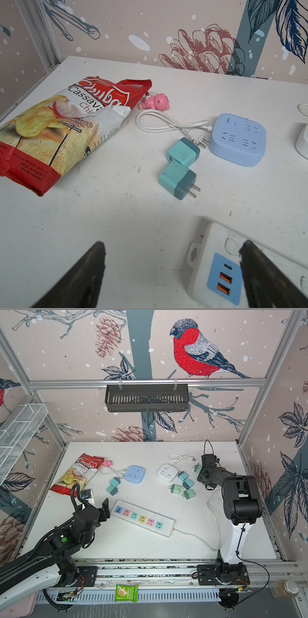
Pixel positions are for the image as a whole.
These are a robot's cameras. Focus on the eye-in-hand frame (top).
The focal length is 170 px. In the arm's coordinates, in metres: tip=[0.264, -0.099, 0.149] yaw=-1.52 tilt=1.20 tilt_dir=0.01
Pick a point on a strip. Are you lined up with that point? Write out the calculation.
Strip: at (219, 266)
Where the gripper would land if it went straight down: (158, 285)
Gap right in the picture ~ 0.066 m
Gap up in the picture ~ 0.012 m
Picture right, in the arm's axes = (cos(yaw), sin(yaw)) = (cos(-1.52), sin(-1.52)) = (0.051, -0.999)
Picture up, in the arm's axes = (-sin(yaw), cos(yaw)) = (0.999, 0.051)
Move = gap right * picture right + gap up * picture up = 0.066 * (0.051, -0.999) + 0.012 * (0.999, 0.051) = (0.015, -0.065) m
New position = tip + move = (0.264, -0.099) + (0.015, -0.065) = (0.279, -0.164) m
Length of the move = sqrt(0.015**2 + (-0.065)**2) = 0.067 m
Lined up (within 0.02 m)? 0.067 >= 0.02, so no
